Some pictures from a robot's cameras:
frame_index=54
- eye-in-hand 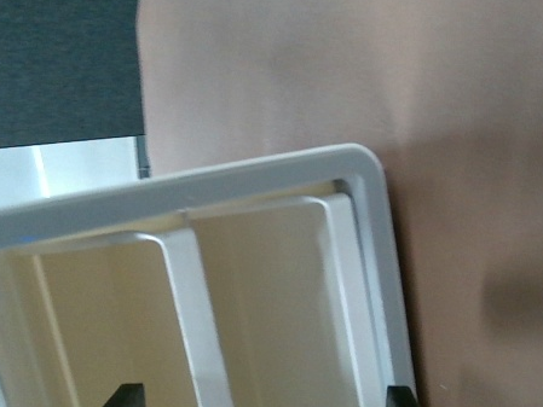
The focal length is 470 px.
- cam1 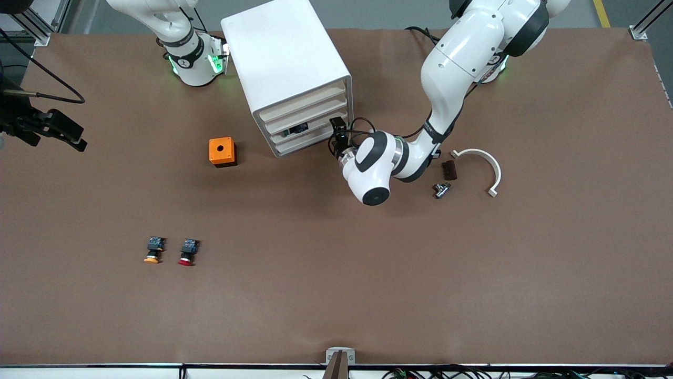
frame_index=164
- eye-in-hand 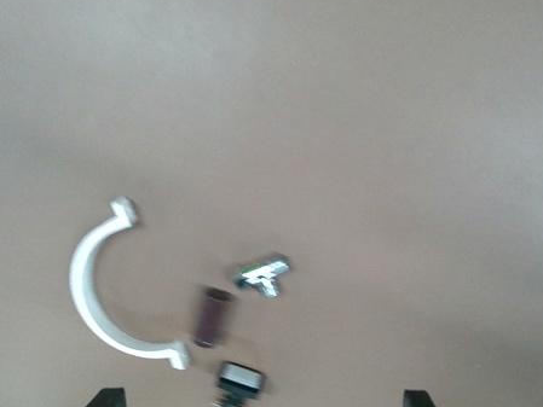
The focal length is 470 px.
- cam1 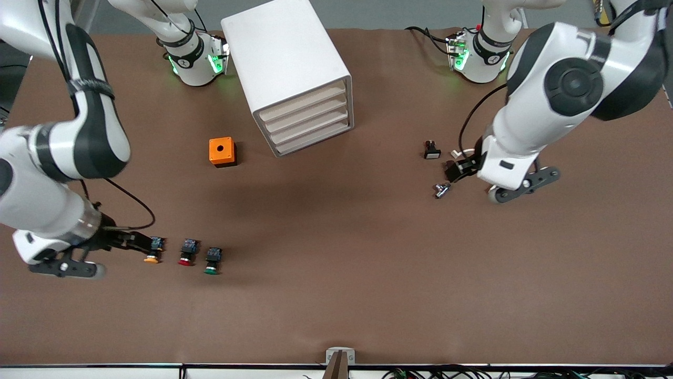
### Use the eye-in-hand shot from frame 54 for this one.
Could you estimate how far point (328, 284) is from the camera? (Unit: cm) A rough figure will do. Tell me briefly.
The camera is 21 cm from point (328, 284).

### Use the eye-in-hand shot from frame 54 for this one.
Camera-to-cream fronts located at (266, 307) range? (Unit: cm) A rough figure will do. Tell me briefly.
I'd say 25 cm.

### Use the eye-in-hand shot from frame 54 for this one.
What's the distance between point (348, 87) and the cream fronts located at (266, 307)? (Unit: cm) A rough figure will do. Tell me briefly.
About 12 cm, straight-line.

